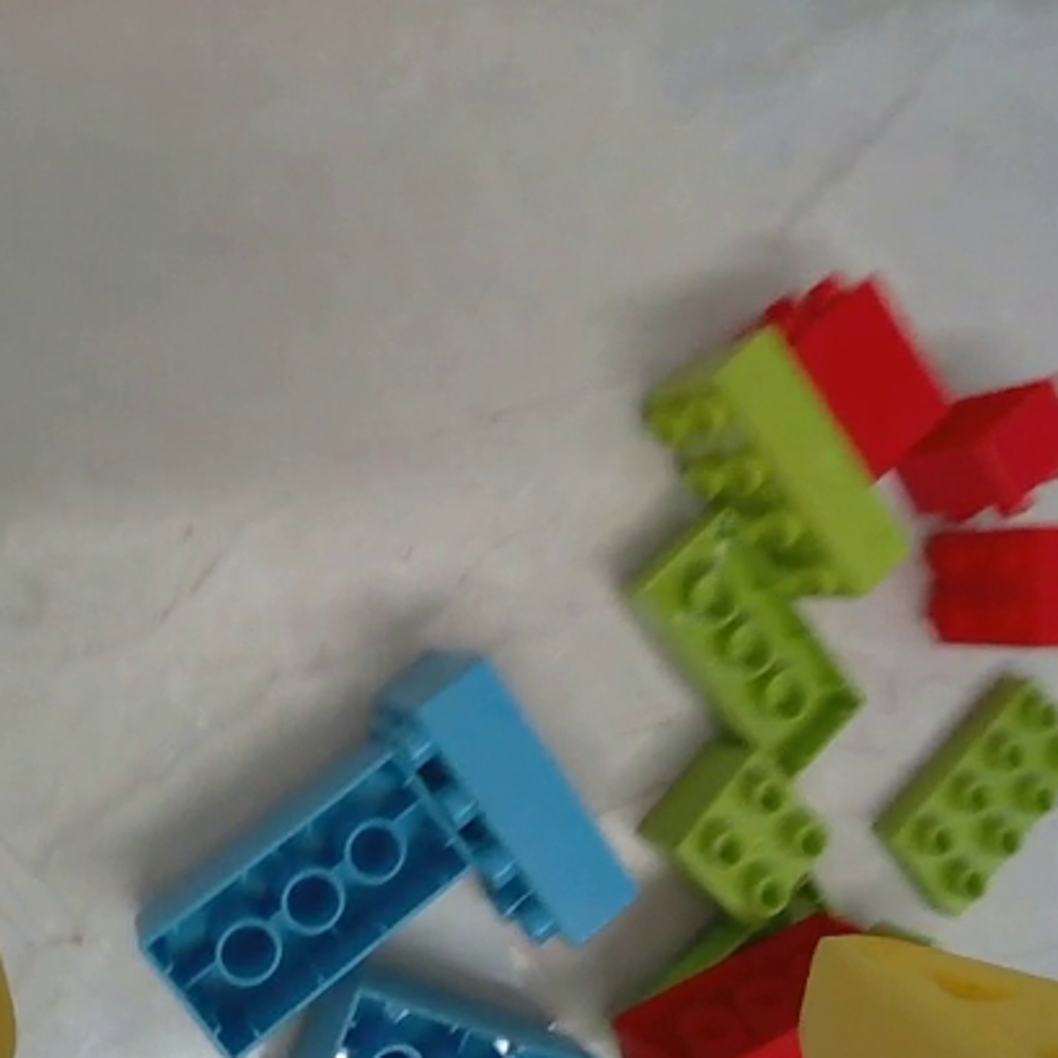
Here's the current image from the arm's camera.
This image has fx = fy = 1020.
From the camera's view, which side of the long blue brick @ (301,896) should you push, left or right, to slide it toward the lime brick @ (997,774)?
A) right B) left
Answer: B
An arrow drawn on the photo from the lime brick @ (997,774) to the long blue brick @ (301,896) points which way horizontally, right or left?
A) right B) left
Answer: B
